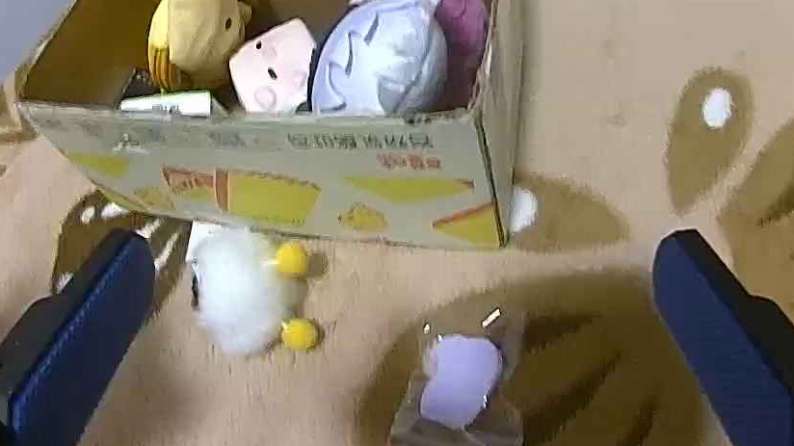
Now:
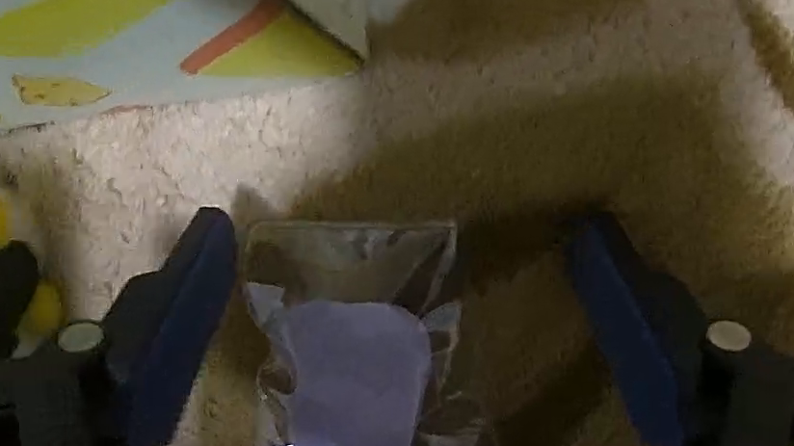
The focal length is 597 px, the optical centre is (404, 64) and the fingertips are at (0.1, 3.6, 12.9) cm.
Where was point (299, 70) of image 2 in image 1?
[475, 242]
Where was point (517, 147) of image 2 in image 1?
[560, 291]
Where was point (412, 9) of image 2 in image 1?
[527, 228]
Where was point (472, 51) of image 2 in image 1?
[548, 249]
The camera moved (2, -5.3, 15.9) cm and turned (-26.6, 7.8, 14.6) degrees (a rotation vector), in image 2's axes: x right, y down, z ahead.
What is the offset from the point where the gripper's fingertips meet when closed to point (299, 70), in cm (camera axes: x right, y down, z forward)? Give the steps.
Match in image 1: (475, 242)
Lens distortion: too large to triangulate
Depth ~ 11.9 cm
Right of the camera = (x - centre x) * depth / focal length = (299 - 404) * 11.9 / 597 = -2.1 cm
Down from the camera = (y - centre y) * depth / focal length = (70 - 64) * 11.9 / 597 = 0.1 cm
Offset = (right, down, depth) - fingertips = (-2.1, 0.1, 11.9) - (0.1, 3.6, 12.9) = (-2.2, -3.5, -1.0) cm
Would the fingertips close on that exact spot? no
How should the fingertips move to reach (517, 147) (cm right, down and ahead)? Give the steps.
Match in image 1: (560, 291)
Lens distortion: too large to triangulate
Depth ~ 11.7 cm
Right of the camera = (x - centre x) * depth / focal length = (517 - 404) * 11.7 / 597 = 2.2 cm
Down from the camera = (y - centre y) * depth / focal length = (147 - 64) * 11.7 / 597 = 1.6 cm
Offset = (right, down, depth) - fingertips = (2.2, 1.6, 11.7) - (0.1, 3.6, 12.9) = (2.1, -2.0, -1.2) cm
Would the fingertips close on that exact spot? no
